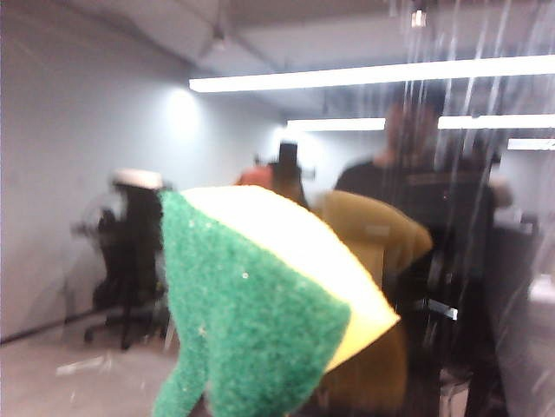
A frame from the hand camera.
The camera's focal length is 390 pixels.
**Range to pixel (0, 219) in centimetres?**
305

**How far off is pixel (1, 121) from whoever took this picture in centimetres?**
300

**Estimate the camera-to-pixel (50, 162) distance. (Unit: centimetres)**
330

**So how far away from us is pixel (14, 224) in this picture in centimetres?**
313

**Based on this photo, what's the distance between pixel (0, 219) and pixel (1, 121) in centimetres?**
75

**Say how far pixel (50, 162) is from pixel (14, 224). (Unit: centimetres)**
57

